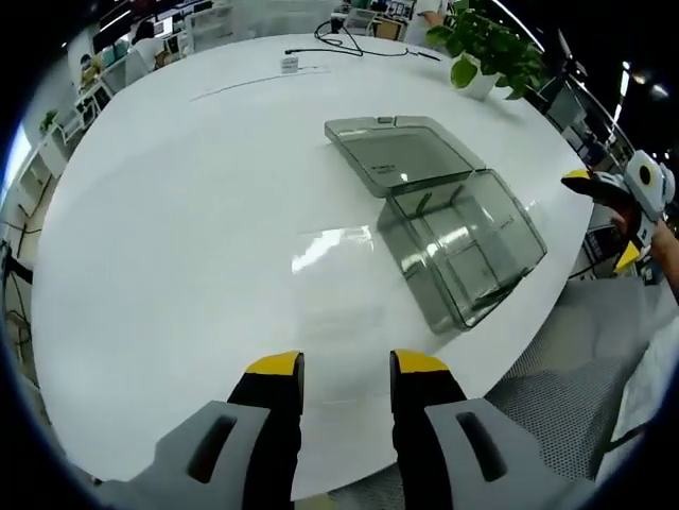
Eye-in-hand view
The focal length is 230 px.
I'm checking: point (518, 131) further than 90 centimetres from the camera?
no
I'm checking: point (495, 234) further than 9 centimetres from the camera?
yes
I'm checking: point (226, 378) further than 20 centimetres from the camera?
no
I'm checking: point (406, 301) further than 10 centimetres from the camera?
yes
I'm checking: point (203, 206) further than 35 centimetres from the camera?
no
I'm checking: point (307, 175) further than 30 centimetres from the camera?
no
